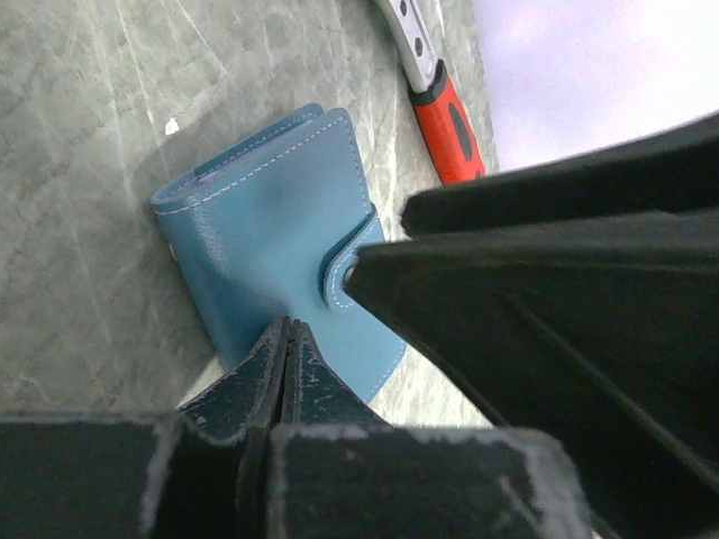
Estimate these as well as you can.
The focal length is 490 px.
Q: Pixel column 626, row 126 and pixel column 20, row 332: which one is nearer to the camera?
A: pixel column 20, row 332
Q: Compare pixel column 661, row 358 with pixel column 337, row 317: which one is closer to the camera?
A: pixel column 661, row 358
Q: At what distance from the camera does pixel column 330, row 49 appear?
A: 19.1 centimeters
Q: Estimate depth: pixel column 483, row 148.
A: 36.1 centimeters
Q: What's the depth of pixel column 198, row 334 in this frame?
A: 14.0 centimeters
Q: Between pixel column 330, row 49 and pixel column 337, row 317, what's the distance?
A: 10.6 centimeters
